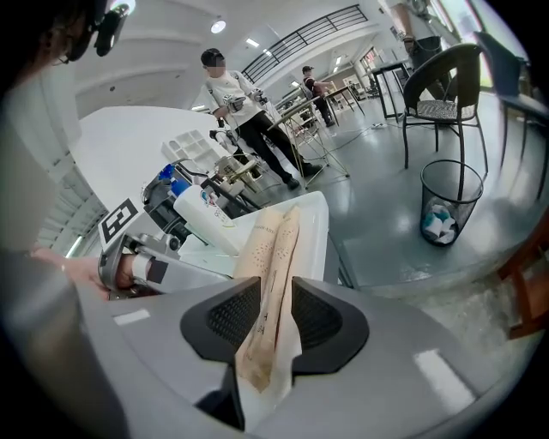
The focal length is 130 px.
> As seen in the photo, which lies farther from the camera: the spot at (322, 119) or the spot at (337, 138)?
spot at (322, 119)
> Is the spot at (302, 165) farther from the camera than the spot at (268, 189), or is it the other way around?
spot at (268, 189)
> Looking at this photo, what's the depth of the spot at (356, 115)? Use centimeters. Leave out the unit.
217
> Compute the norm of the vector from the spot at (356, 115) to the spot at (322, 119). Use centimeters. Leave out the unit.
122
> Who's farther from the camera here, the spot at (338, 141) or the spot at (352, 139)?
spot at (338, 141)
> Checking: how far is the spot at (352, 139) from the spot at (337, 138)? Use centimeters. Leave out the unit.
38
